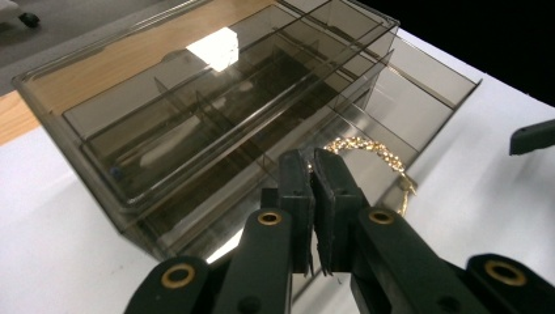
Question: which is deeper the surface at (418,165) or the surface at (257,139)
Options: the surface at (257,139) | the surface at (418,165)
Answer: the surface at (418,165)

Question: Give me the depth of the surface at (519,101).
Options: 327 mm | 692 mm | 1466 mm | 154 mm
Answer: 327 mm

Question: Which object has the greater depth, the surface at (295,206) or the surface at (50,131)?
Options: the surface at (295,206) | the surface at (50,131)
Answer: the surface at (50,131)

Question: What is the distance between the camera and the surface at (210,143)?
Options: 72 mm | 154 mm
Answer: 154 mm

Question: Depth estimate for the surface at (494,182), please.
Options: 503 mm | 267 mm
Answer: 267 mm

